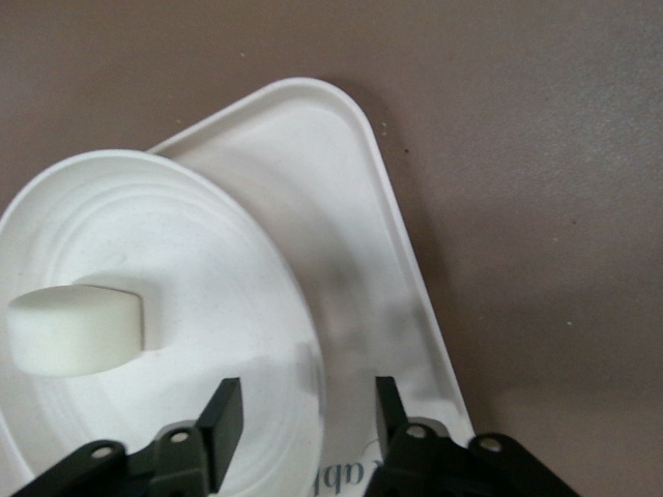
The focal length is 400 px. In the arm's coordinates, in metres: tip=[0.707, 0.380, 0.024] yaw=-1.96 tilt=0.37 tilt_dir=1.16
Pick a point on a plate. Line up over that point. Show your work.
Plate: at (122, 220)
Where the gripper would land: (314, 388)
Gap right in the picture ≈ -0.096 m
Gap up in the picture ≈ 0.072 m
Picture right, in the arm's axes = (cos(yaw), sin(yaw)) = (cos(-1.96), sin(-1.96)) = (-0.379, -0.925)
Picture up, in the arm's axes = (-sin(yaw), cos(yaw)) = (0.925, -0.379)
Move = gap right × picture right + gap up × picture up = -0.096 × (-0.379, -0.925) + 0.072 × (0.925, -0.379) = (0.103, 0.062) m
New position = tip + move = (0.707, 0.380) + (0.103, 0.062) = (0.810, 0.442) m
Length of the move = √(0.103² + 0.062²) = 0.120 m
Lined up before moving (within 0.02 m)? 0.120 ≥ 0.02, so no
